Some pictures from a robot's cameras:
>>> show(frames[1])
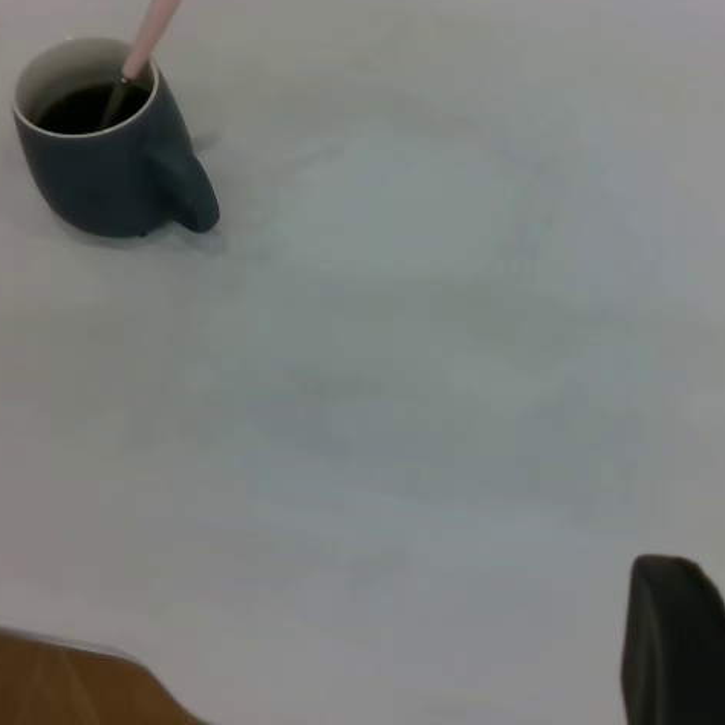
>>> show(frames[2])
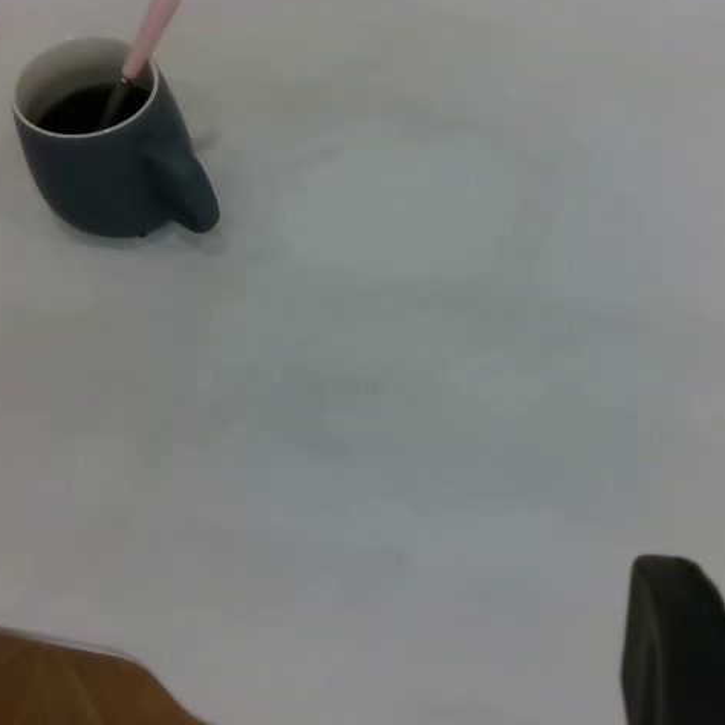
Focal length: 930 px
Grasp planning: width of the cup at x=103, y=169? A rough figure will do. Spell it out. Nine centimetres.
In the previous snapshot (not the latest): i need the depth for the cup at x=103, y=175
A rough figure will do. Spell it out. Fifty-two centimetres.
